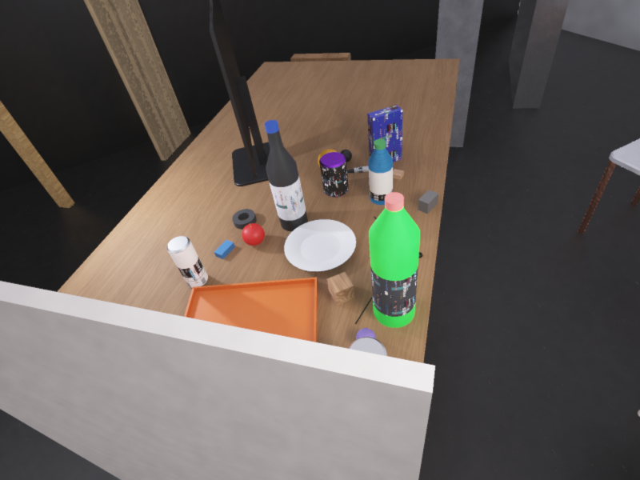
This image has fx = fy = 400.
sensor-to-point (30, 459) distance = 1.6 m
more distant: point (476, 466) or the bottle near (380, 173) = point (476, 466)
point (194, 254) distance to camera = 0.9 m
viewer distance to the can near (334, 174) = 1.1 m
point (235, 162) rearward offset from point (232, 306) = 0.4 m
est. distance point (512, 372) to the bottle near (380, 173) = 1.1 m
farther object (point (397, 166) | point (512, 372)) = point (512, 372)
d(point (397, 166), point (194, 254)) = 0.7 m
